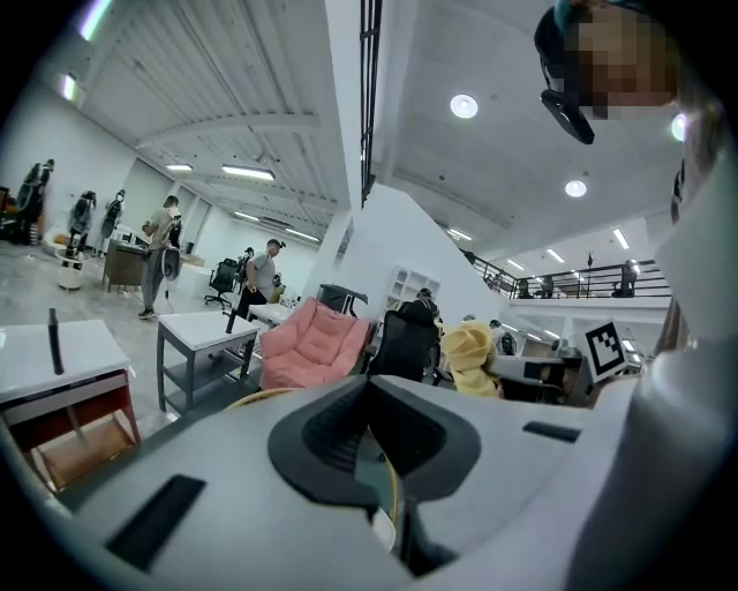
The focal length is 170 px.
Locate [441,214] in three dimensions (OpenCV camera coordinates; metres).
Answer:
(3.112, -3.248, 6.635)

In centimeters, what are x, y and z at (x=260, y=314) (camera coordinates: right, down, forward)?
(-126.4, 27.9, 184.5)

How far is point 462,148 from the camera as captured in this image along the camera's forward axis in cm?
366.2

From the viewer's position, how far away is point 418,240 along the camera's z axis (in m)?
3.77

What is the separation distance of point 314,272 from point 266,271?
2.431 ft

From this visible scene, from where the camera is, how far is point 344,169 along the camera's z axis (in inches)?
71.20

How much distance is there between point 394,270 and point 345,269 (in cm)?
106.4

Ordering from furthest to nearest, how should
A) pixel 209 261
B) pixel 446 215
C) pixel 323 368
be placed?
pixel 446 215 → pixel 209 261 → pixel 323 368

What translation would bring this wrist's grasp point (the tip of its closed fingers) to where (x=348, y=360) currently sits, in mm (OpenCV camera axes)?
(-137, 435, 1047)

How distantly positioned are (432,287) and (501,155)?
4190mm

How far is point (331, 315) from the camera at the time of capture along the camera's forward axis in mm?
1576

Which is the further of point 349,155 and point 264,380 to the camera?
point 349,155

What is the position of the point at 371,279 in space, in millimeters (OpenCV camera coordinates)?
(97, -235, 3641)

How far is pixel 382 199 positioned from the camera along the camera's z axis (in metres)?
3.86

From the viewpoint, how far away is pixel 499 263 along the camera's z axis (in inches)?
259.93

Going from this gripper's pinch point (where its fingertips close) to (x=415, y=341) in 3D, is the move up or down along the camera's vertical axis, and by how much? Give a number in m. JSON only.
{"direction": "down", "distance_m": 0.407}

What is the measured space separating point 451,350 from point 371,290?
3422mm

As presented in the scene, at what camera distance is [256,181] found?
3225mm

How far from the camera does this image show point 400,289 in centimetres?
356.2

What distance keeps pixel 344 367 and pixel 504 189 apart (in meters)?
6.78

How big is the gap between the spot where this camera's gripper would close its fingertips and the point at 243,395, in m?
1.56

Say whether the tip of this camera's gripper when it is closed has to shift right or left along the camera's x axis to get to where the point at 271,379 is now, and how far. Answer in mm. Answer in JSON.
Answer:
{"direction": "left", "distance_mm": 621}

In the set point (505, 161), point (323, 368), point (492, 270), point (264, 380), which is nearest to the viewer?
point (264, 380)

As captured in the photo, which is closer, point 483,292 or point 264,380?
point 264,380

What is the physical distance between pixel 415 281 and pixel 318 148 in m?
2.92

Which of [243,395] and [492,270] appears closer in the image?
[243,395]

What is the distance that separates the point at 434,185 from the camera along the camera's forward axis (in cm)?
574.4
